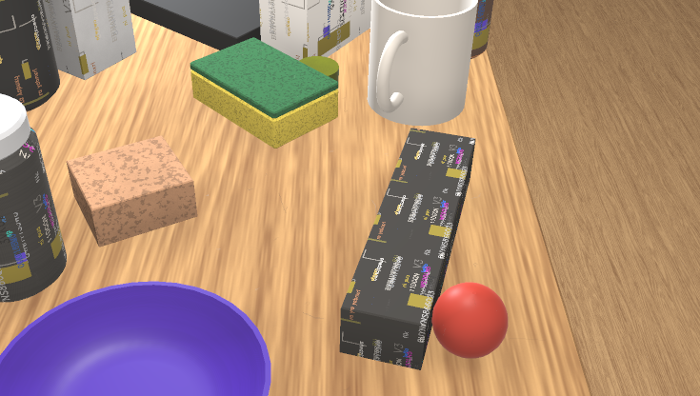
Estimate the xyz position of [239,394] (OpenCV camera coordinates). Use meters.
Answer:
(-0.058, 0.104, 0.431)

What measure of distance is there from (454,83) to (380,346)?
26.9 cm

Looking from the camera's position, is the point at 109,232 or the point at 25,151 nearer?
the point at 25,151

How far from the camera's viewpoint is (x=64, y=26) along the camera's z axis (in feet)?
2.243

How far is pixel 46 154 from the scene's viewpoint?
2.031 ft

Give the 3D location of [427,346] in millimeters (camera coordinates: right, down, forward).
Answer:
(45, 86, 475)

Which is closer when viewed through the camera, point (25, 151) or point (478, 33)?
point (25, 151)

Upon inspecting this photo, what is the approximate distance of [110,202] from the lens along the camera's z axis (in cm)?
52.4

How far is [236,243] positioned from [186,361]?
0.107 metres

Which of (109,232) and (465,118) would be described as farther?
(465,118)

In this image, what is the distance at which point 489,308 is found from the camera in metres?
0.446

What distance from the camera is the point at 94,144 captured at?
0.632 m

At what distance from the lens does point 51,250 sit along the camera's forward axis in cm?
49.2

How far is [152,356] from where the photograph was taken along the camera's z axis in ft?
1.507

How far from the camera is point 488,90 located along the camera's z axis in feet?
2.335

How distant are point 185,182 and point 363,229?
0.124m

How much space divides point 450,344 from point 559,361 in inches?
2.71
